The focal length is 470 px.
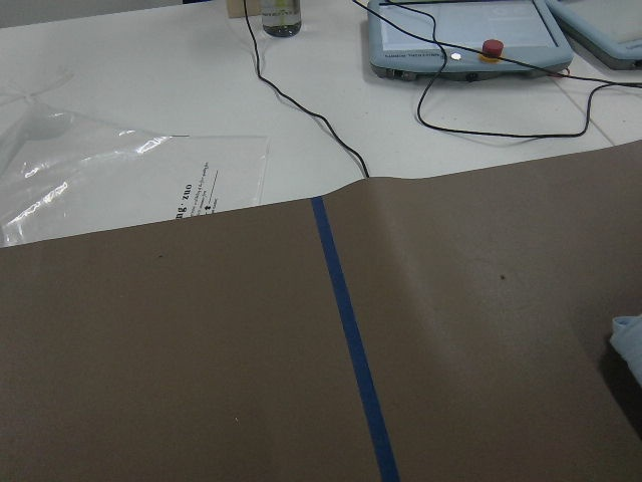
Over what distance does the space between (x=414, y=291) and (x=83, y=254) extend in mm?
265

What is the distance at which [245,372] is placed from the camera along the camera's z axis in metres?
0.308

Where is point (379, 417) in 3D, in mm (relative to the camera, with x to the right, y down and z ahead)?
(36, 106, 285)

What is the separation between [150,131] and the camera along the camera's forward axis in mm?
650

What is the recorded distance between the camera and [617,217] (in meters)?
0.382

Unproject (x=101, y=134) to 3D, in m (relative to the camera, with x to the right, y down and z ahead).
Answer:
(-0.289, -0.145, 0.614)

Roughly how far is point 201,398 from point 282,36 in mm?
687

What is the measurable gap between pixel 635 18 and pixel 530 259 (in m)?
0.637

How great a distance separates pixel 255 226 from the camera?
0.390 meters

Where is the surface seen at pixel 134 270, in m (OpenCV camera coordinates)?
(-0.146, 0.021, 0.365)

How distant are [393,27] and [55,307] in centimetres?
64.7

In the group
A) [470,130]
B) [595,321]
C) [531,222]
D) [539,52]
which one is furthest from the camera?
[539,52]

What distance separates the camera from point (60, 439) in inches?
11.22

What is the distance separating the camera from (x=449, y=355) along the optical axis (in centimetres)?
30.9

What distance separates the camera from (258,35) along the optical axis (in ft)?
2.682

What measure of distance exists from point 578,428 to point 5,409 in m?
0.357

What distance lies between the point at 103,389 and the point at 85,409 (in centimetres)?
1.5

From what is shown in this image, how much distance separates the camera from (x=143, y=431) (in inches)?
11.26

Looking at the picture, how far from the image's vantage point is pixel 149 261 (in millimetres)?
371

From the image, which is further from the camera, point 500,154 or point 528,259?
point 500,154

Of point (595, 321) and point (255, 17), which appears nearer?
point (595, 321)

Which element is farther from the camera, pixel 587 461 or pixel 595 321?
pixel 595 321

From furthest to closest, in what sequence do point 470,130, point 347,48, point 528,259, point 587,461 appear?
point 347,48 > point 470,130 > point 528,259 > point 587,461
